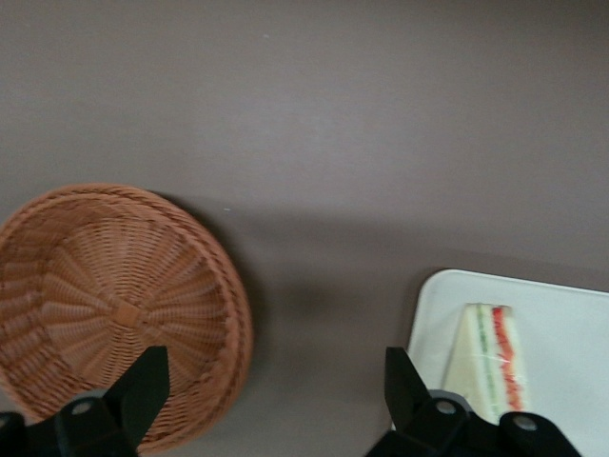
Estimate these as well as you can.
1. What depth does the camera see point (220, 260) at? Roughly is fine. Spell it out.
three hundred fifty-four millimetres
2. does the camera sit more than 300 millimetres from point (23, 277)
yes
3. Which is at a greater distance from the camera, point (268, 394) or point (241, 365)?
point (268, 394)
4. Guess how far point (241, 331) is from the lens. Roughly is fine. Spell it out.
three hundred sixty-eight millimetres
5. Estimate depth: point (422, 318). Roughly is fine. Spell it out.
four hundred eight millimetres
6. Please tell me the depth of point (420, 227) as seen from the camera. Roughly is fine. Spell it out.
three hundred ninety-five millimetres
